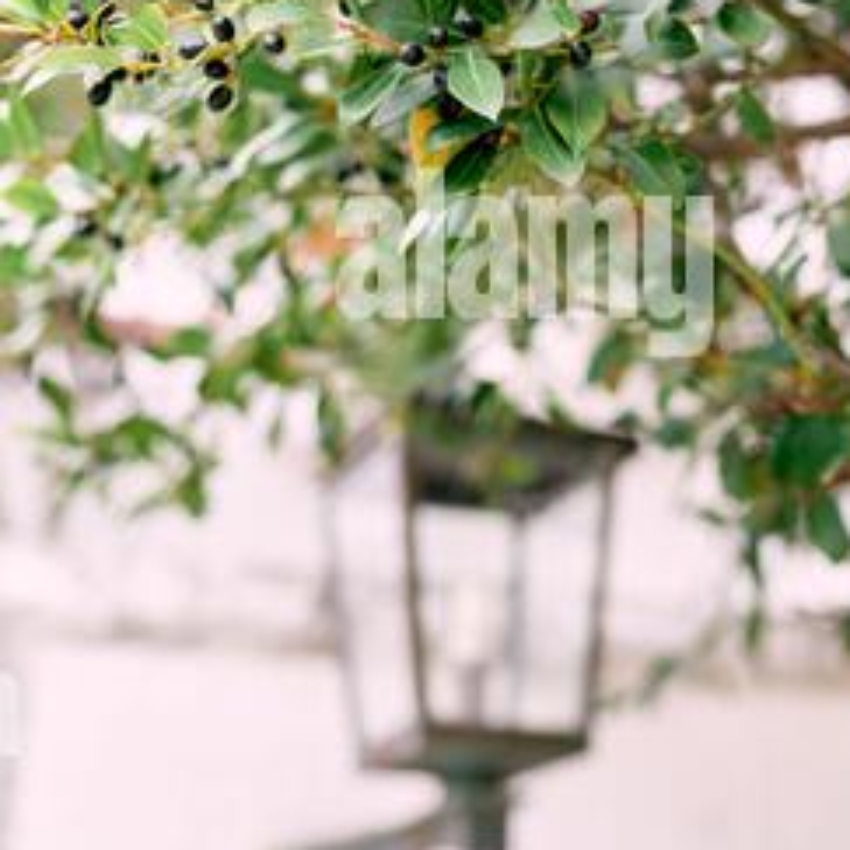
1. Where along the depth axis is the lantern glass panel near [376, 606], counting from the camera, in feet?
From where the picture was taken, the lantern glass panel near [376, 606] is about 9.4 feet away.
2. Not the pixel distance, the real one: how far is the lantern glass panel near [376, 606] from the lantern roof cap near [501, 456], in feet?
As the crow flies, the lantern glass panel near [376, 606] to the lantern roof cap near [501, 456] is 0.7 feet.
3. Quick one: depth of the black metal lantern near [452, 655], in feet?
The black metal lantern near [452, 655] sits 9.1 feet from the camera.
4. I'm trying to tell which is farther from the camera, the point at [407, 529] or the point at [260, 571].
As for the point at [407, 529] and the point at [260, 571], the farther away is the point at [260, 571].
